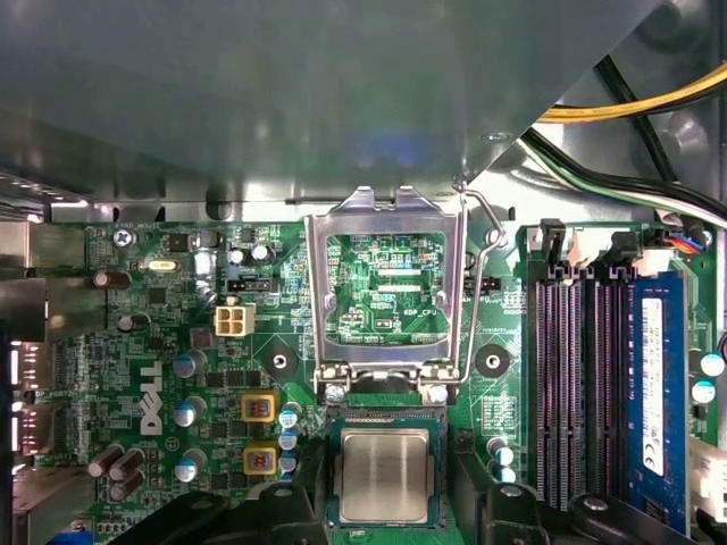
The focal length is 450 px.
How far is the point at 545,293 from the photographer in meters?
0.155

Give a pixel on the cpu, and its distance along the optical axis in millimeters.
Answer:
[383, 474], 152 millimeters

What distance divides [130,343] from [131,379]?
0.013m

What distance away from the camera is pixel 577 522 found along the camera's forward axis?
98 mm

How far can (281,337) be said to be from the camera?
0.159 meters

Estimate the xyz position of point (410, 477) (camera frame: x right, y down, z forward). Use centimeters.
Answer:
(1.6, 6.7, 15.1)

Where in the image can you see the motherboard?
(170, 340)

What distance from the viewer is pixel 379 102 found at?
75 millimetres

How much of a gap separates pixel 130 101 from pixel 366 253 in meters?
0.096

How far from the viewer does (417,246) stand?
6.24 inches

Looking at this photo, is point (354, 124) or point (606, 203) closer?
point (354, 124)

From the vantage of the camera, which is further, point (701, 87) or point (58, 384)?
point (58, 384)

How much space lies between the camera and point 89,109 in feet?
0.255

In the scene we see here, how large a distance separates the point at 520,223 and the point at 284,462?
0.118 meters

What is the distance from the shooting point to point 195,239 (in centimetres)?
16.0

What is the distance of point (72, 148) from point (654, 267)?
0.535 ft

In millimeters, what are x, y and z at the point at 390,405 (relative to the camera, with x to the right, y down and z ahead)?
(10, 44, 157)

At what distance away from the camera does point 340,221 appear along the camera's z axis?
0.449 ft
